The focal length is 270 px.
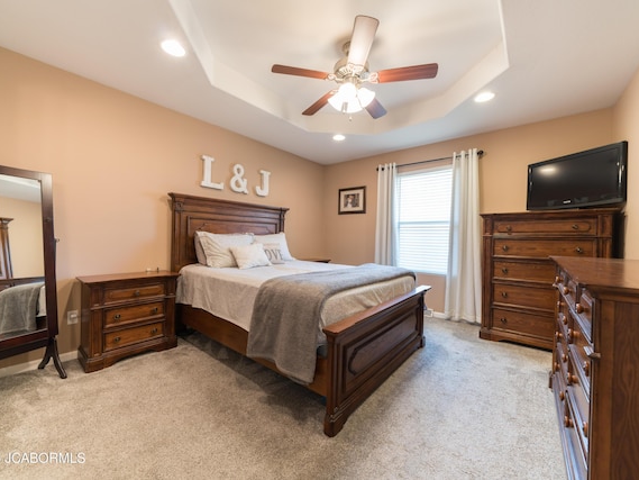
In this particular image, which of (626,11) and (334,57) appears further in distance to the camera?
(334,57)

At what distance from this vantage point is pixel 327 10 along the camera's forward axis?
75.8 inches

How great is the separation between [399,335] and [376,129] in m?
2.59

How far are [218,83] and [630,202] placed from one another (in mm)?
3762

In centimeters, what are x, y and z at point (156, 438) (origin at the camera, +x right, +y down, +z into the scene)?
(-90, 110, 151)

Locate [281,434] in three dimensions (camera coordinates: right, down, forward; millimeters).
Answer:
(-218, 1106, 1552)

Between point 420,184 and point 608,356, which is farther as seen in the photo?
point 420,184

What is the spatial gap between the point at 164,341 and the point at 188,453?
57.0 inches

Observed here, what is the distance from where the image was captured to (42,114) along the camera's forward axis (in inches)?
88.4

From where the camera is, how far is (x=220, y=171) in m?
3.52

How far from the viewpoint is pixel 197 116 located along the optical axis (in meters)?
3.19

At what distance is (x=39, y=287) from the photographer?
2.08 meters

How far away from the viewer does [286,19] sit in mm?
2023

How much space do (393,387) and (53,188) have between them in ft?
10.6

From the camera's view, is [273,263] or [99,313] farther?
[273,263]

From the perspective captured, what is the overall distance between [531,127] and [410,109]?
1413 mm

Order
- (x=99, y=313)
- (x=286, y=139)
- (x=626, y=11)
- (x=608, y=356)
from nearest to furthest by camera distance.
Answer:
(x=608, y=356), (x=626, y=11), (x=99, y=313), (x=286, y=139)

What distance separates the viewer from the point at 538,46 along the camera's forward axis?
191 cm

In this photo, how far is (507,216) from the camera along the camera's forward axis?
2.86m

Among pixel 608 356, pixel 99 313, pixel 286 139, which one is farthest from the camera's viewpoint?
pixel 286 139

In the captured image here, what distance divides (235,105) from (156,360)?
2597 millimetres

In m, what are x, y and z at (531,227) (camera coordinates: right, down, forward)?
(2.13, -0.12, 2.74)

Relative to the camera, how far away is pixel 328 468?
52.5 inches
